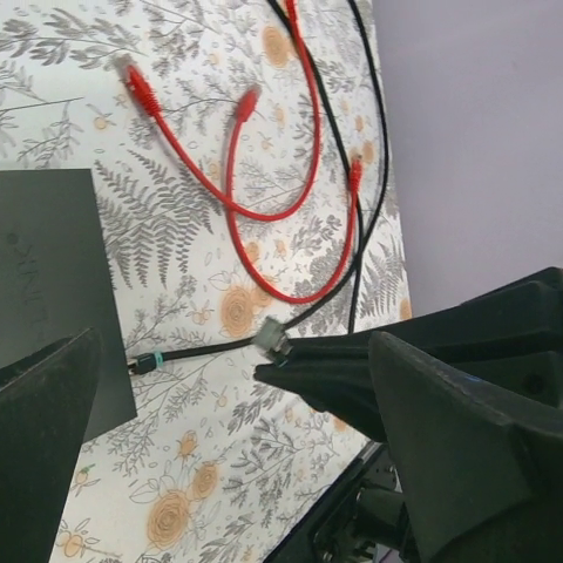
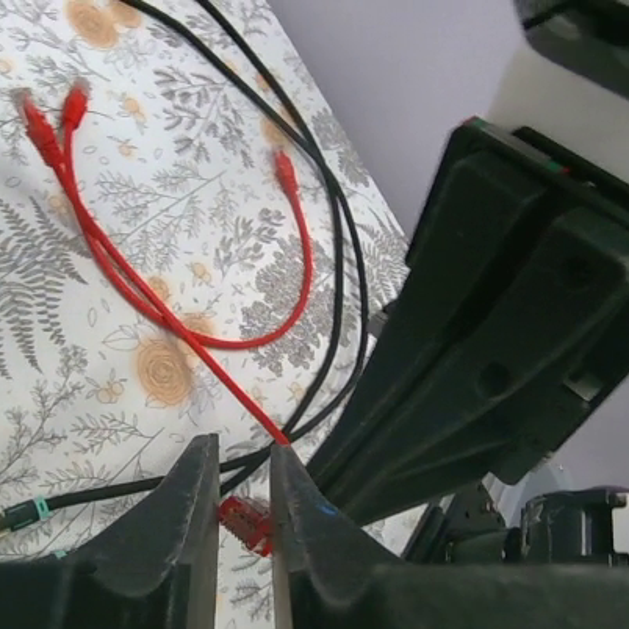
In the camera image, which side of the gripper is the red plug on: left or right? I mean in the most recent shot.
left
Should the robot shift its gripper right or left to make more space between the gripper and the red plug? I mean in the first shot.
right
